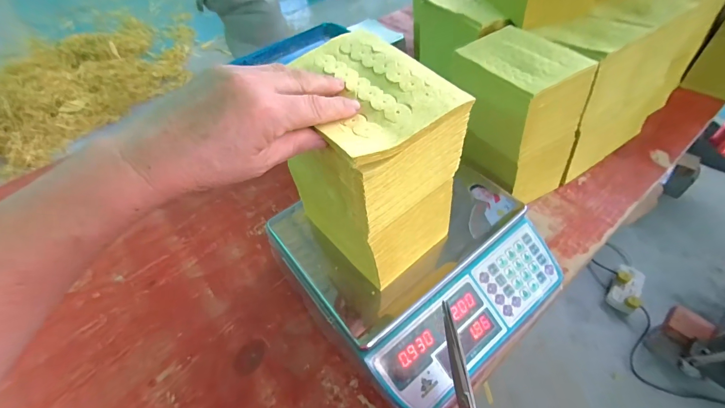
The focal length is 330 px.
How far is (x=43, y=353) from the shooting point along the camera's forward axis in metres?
0.479

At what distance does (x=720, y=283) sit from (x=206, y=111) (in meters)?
1.896

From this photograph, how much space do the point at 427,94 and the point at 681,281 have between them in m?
1.681

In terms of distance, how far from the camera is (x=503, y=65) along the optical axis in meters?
0.477

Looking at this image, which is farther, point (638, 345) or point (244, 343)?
point (638, 345)

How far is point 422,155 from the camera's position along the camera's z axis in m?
0.277

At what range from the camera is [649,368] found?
118.6cm

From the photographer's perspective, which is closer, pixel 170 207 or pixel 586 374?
pixel 170 207

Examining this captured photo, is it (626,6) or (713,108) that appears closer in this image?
(626,6)

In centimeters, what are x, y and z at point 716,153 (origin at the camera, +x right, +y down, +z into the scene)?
(153.4, -22.0, 144.8)

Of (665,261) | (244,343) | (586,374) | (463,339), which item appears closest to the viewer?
(463,339)

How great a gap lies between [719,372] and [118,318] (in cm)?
150.5

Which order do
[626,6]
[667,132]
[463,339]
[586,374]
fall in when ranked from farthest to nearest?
1. [586,374]
2. [667,132]
3. [626,6]
4. [463,339]

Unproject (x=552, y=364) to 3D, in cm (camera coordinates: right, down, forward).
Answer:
(69.6, 58.6, 122.1)

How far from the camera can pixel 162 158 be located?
0.662 ft

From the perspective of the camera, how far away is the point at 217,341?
481 mm

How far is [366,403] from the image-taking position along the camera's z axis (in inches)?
16.49

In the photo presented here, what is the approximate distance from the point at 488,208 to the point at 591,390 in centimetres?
115.1

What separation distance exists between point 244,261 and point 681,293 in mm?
1662

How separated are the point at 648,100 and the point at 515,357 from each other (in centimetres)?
95.7

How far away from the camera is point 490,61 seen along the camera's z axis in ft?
1.598

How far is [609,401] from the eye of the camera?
1.150 m

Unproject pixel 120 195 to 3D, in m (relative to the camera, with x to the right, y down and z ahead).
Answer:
(-0.140, -0.005, 0.194)
